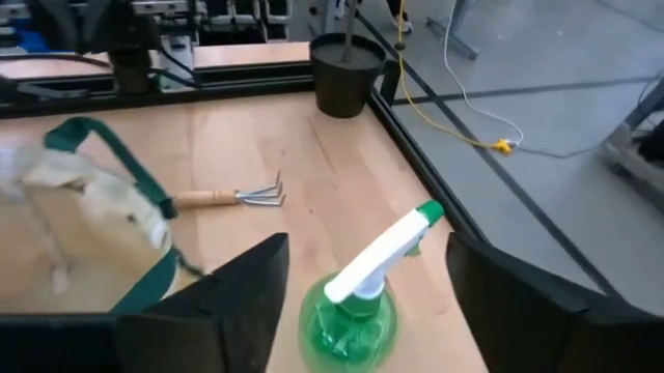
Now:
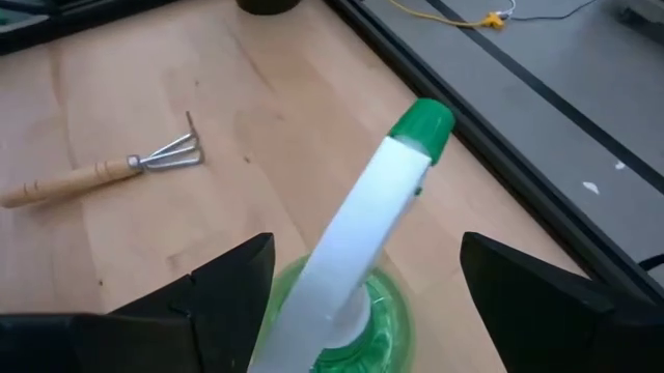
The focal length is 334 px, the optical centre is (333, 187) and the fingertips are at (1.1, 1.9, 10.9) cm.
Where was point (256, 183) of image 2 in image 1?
[314, 228]
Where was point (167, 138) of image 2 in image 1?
[259, 184]
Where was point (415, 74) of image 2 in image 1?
[432, 181]
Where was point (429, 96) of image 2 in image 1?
[438, 199]
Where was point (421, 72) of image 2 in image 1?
[436, 180]
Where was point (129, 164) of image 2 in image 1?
[234, 195]
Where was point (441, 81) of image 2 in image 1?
[448, 189]
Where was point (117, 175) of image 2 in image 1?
[225, 201]
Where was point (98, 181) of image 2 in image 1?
[211, 202]
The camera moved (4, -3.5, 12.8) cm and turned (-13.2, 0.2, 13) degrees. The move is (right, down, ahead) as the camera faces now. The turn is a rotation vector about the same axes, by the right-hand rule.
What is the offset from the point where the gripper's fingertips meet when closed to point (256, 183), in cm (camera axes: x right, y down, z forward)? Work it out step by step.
Same point in image 1: (314, 228)
Lens distortion: small
Without the rotation = (314, 228) rotated by (13.2, -0.2, -13) degrees = (314, 155)
Shift in x = 314 − 256 = 58 px
Pixels from centre = 314 − 333 = -19 px
Depth = (focal length × move right − pixels from centre × move ahead) / shift = (334 × 4 − (-19) × 12.8) / 58 = (1336 − (-243.2)) / 58 = 1579.2 / 58 = 27.2 cm
Right of the camera = (x − centre x) × depth / focal length = (256 − 333) × 27.2 / 334 = -6.3 cm
Down from the camera = (y − centre y) × depth / focal length = (183 − 187) × 27.2 / 334 = -0.3 cm
Offset = (right, down, depth) − fingertips = (-6.3, -0.3, 27.2) − (1.1, 1.9, 10.9) = (-7.4, -2.2, 16.3) cm
Between the fingers? no
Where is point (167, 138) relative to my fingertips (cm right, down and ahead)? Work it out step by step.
Same point in image 1: (259, 184)
Lens distortion: small
Without the rotation = (259, 184) rotated by (13.2, -0.2, -13) degrees = (248, 124)
Shift in x = 248 − 167 = 81 px
Pixels from centre = 248 − 333 = -85 px
Depth = (focal length × move right − pixels from centre × move ahead) / shift = (334 × 4 − (-85) × 12.8) / 81 = (1336 − (-1088)) / 81 = 2424 / 81 = 29.9 cm
Right of the camera = (x − centre x) × depth / focal length = (167 − 333) × 29.9 / 334 = -14.9 cm
Down from the camera = (y − centre y) × depth / focal length = (138 − 187) × 29.9 / 334 = -4.4 cm
Offset = (right, down, depth) − fingertips = (-14.9, -4.4, 29.9) − (1.1, 1.9, 10.9) = (-16.0, -6.3, 19.0) cm
Between the fingers? no
